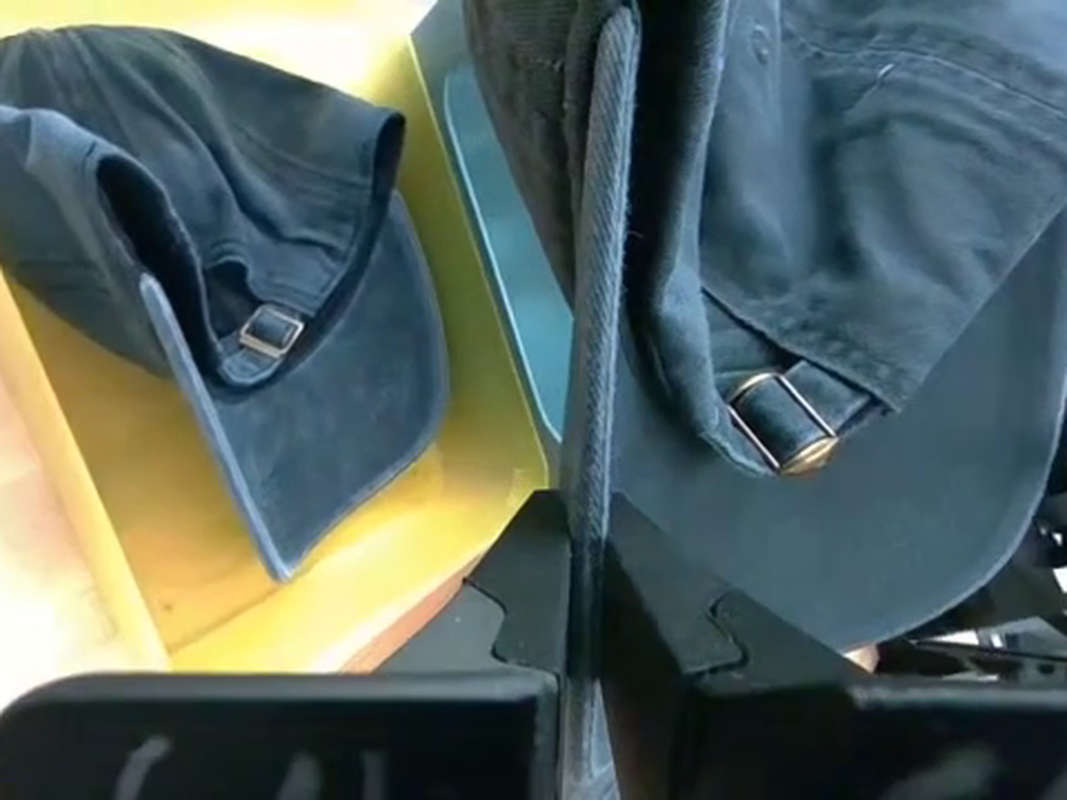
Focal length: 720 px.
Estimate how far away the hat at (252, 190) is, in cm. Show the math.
Physical size ≈ 14.2 cm
Opposite edges: (89, 334), (354, 101)
Size in pixels = √((354 - 89)² + (334 - 101)²) = 353 px
Distance = focal length × physical size / size in pixels = 720 × 14.2 / 353 = 29.0 cm
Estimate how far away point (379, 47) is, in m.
0.329
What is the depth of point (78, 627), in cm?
25.6
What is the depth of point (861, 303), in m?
0.162
